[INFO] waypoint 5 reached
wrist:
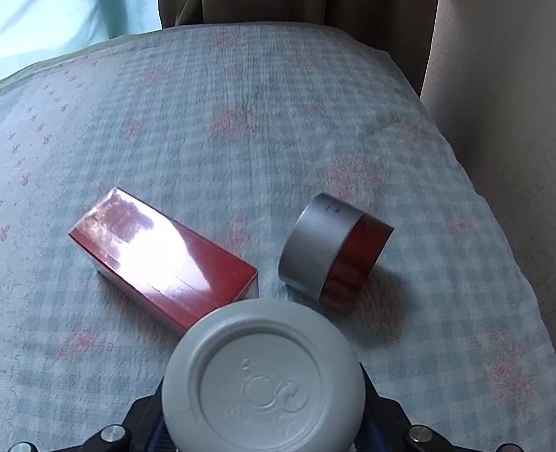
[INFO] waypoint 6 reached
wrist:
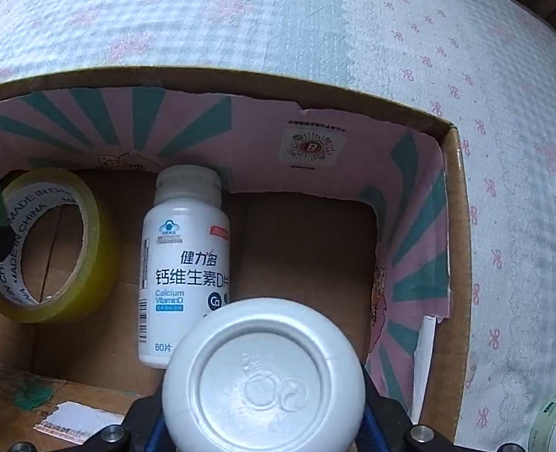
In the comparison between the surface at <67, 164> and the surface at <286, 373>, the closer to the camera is the surface at <286, 373>.
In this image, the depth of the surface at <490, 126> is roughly 23.7 cm.
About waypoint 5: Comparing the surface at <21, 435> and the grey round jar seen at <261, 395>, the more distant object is the surface at <21, 435>.
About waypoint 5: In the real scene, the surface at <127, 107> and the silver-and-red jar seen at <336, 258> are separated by 26.0 cm, point to point.
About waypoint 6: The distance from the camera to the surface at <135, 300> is 17.2 cm.
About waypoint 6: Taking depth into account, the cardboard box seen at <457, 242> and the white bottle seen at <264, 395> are 8.4 cm apart.
